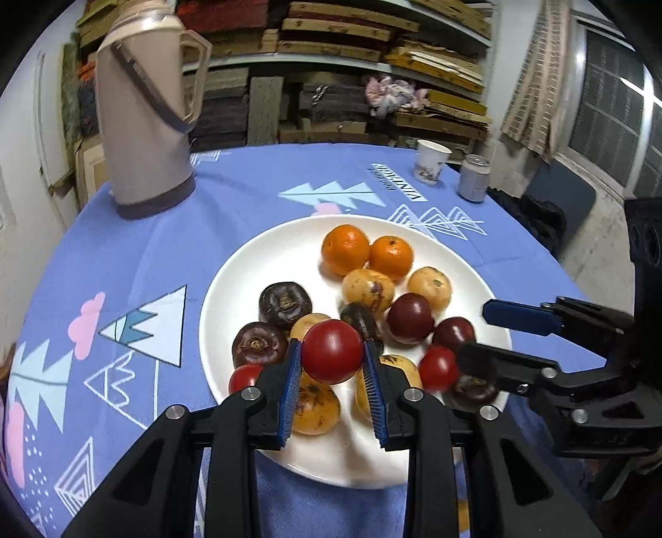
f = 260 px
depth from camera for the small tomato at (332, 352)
The distance between the lens and the small tomato at (332, 352) is 10.7 cm.

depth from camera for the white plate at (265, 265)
The distance between the lens and the white plate at (265, 265) is 23.6 cm.

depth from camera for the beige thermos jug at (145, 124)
The distance between the lens and the beige thermos jug at (145, 124) is 22.8 cm.

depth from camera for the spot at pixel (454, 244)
The distance between the lens and the spot at pixel (454, 244) is 33.4 cm.

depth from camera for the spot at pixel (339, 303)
The distance between the lens and the spot at pixel (339, 303) is 22.9 cm.

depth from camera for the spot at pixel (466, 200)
The distance between the lens and the spot at pixel (466, 200) is 46.2 cm.

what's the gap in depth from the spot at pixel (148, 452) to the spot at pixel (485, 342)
Taking the spot at pixel (148, 452) as the reference, the spot at pixel (485, 342) is farther away by 15.2 cm.

